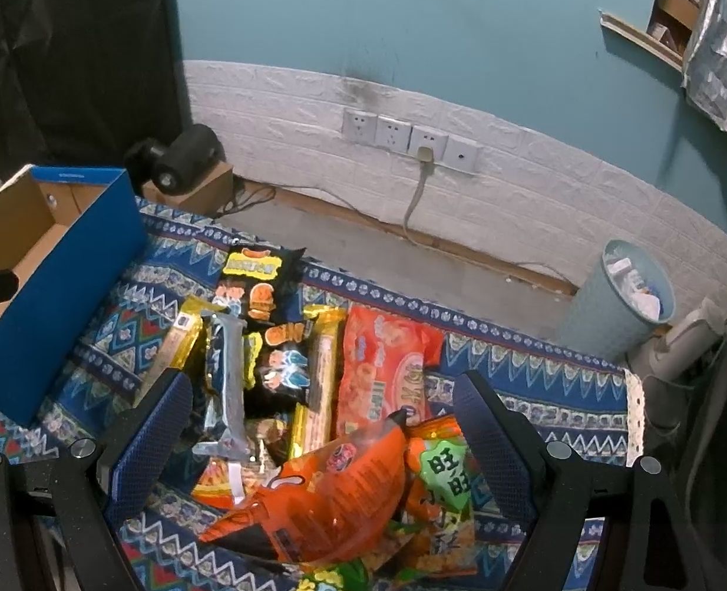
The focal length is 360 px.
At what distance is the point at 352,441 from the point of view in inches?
9.49

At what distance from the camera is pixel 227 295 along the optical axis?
356mm

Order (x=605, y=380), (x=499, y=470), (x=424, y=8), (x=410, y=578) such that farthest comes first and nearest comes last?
(x=424, y=8)
(x=605, y=380)
(x=410, y=578)
(x=499, y=470)

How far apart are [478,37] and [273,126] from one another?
0.581 metres

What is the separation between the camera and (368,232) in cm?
101.7

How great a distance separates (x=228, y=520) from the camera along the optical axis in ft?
0.584

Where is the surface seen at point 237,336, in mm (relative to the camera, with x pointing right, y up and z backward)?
(-112, -38, -311)

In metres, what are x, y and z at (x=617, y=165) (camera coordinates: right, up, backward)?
(0.590, 0.282, -0.645)

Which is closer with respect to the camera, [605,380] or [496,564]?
[496,564]

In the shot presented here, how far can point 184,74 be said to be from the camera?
2.681 feet

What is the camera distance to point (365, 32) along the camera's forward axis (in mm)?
635

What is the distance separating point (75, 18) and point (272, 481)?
91.0 centimetres

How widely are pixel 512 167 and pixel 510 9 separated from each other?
1.202 feet

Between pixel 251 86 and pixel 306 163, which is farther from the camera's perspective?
pixel 306 163

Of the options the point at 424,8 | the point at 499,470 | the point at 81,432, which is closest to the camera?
the point at 499,470

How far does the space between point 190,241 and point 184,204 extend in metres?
0.564

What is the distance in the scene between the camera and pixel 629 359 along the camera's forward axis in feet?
2.714

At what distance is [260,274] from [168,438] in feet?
0.943

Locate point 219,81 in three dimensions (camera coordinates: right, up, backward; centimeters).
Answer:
(-38.1, 58.7, -81.3)

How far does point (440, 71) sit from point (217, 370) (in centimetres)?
71.7

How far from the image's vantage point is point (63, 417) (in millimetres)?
249

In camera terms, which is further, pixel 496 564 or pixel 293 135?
pixel 293 135

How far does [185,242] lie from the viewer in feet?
1.360
